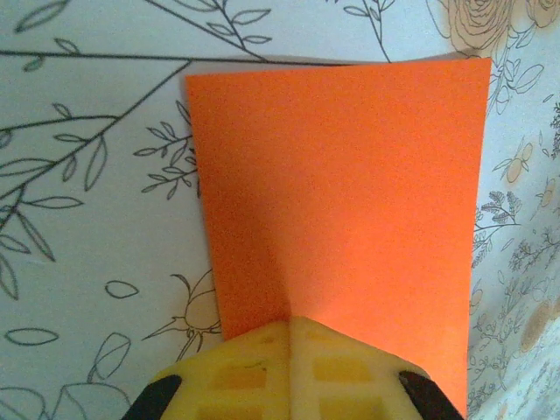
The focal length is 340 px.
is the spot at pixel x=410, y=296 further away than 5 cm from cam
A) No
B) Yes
B) Yes
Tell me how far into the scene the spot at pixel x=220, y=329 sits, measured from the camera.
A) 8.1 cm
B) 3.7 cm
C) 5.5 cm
A) 8.1 cm
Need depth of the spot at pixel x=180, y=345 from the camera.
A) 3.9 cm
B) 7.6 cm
B) 7.6 cm
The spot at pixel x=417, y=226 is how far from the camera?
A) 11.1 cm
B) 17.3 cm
A) 11.1 cm
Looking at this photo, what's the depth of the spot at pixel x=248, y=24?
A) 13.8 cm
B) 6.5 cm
B) 6.5 cm
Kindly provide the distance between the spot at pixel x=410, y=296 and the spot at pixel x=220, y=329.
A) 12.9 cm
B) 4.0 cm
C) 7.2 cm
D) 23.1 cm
C) 7.2 cm
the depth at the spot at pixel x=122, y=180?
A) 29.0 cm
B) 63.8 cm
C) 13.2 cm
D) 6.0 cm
D) 6.0 cm
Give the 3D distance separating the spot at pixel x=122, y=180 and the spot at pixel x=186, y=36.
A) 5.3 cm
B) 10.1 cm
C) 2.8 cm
C) 2.8 cm
